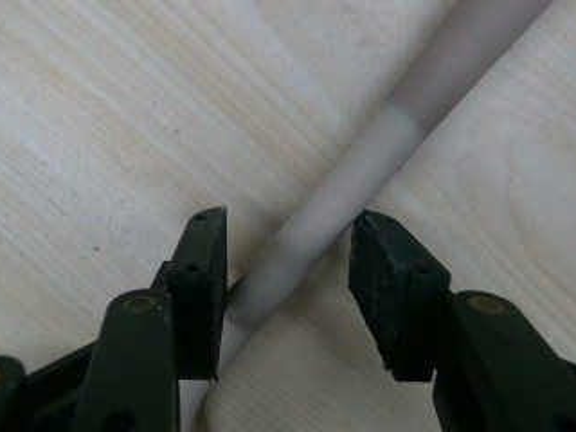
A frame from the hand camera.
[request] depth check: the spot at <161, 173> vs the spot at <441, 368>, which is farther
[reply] The spot at <161, 173>
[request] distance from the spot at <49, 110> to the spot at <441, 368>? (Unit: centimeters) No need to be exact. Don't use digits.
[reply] Twelve centimetres
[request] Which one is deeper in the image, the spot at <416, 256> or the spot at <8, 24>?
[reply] The spot at <8, 24>
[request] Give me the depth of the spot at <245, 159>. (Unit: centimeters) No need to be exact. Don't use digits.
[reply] Eleven centimetres
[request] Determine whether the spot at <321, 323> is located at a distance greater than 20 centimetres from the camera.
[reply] No
